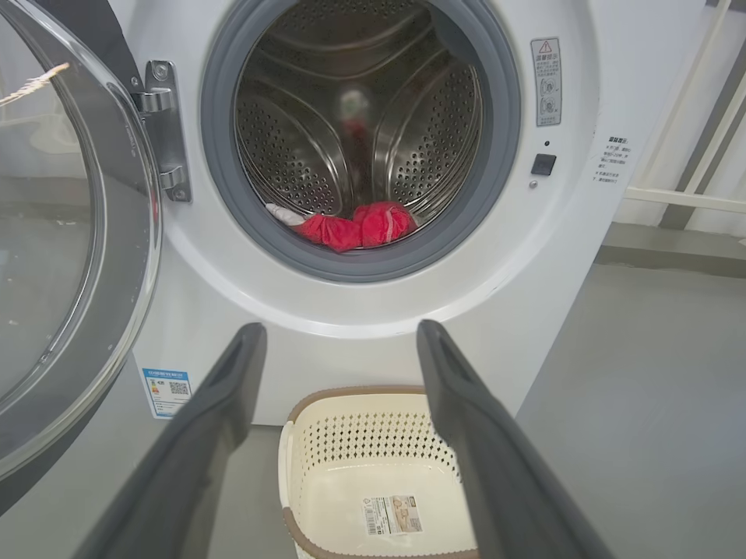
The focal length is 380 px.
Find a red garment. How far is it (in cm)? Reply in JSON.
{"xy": [383, 219], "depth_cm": 52.5}
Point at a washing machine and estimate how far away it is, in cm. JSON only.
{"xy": [110, 291], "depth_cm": 29.7}
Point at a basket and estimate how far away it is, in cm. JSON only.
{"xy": [369, 478], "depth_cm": 59.1}
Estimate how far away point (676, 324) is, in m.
1.052
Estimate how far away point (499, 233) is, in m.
0.456
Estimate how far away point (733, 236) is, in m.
1.443
